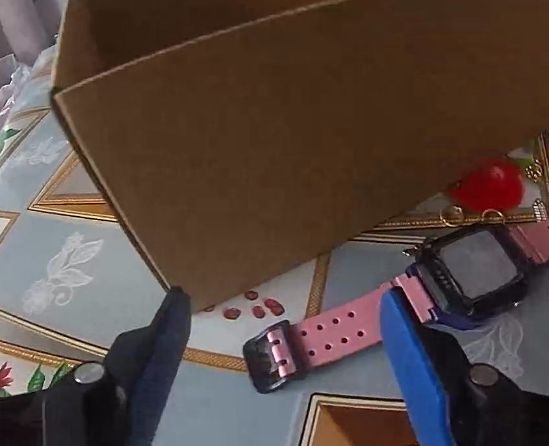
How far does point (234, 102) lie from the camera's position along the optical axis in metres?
0.108

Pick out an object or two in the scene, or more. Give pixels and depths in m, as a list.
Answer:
- patterned tablecloth [34,276]: 0.198 m
- cardboard box [332,127]: 0.130 m

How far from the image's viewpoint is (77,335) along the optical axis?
0.171 meters

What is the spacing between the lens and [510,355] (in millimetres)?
132

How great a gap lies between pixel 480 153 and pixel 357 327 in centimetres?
11.4

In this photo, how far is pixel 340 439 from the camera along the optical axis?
127 mm

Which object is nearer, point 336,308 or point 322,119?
point 322,119

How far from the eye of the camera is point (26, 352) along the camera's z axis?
0.546 feet

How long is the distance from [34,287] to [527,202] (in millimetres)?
271

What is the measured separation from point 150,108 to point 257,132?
0.034 metres

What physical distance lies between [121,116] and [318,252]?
0.109 m

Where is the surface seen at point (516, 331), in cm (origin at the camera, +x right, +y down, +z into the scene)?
(9.8, 4.6, 13.8)

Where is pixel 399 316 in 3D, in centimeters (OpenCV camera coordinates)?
(3.2, 2.5, 9.9)

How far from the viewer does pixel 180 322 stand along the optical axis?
106 millimetres

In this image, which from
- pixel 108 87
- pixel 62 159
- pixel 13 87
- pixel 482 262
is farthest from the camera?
pixel 13 87

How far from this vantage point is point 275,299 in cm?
17.1

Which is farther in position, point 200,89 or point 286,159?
point 286,159

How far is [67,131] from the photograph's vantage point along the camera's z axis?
0.309 ft
